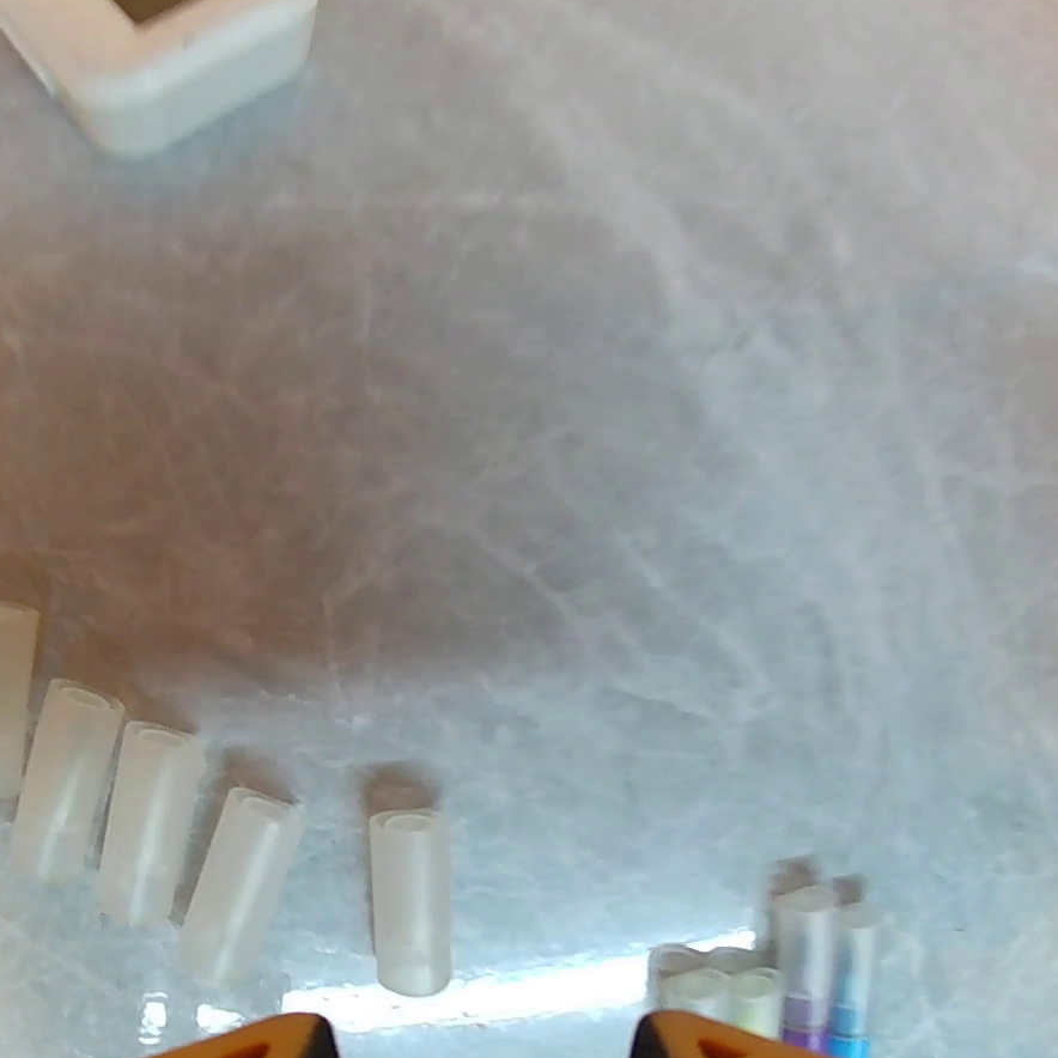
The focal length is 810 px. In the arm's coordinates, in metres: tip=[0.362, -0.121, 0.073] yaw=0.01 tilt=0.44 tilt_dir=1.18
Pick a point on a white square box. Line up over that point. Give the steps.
White square box: pixel (157, 58)
Where the gripper would land: (363, 847)
Error right in the picture ≈ -0.044 m
Error up in the picture ≈ 0.150 m
Picture right, in the arm's axes = (cos(yaw), sin(yaw)) = (cos(0.01), sin(0.01)) = (1.000, 0.010)
Picture up, in the arm's axes = (-sin(yaw), cos(yaw)) = (-0.010, 1.000)
Move = error right × picture right + error up × picture up = -0.044 × (1.000, 0.010) + 0.150 × (-0.010, 1.000) = (-0.045, 0.150) m
New position = tip + move = (0.362, -0.121) + (-0.045, 0.150) = (0.317, 0.029) m
Length of the move = √((-0.045)² + 0.150²) = 0.157 m
Lined up to begin with (within 0.02 m)? 0.157 ≥ 0.02, so no
